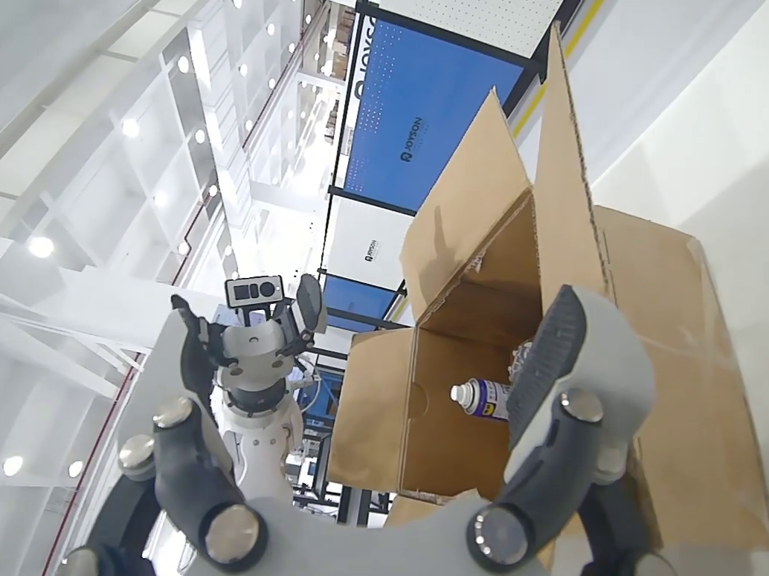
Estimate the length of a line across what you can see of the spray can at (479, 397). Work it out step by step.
Actual size: about 4.0 cm
Edge pixels: (477, 415), (483, 379)
Size in the image = sqrt((483 - 477)^2 + (415 - 379)^2) = 36 px
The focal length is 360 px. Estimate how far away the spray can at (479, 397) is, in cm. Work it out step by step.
Distance = focal length * actual size / size in the image = 360 * 4.0 / 36 = 40.0 cm
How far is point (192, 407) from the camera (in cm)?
8.0
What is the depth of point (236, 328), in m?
0.344
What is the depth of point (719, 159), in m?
0.286
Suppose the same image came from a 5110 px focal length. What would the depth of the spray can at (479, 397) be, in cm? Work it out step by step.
Distance = focal length * actual size / size in the image = 5110 * 4.0 / 36 = 567.8 cm
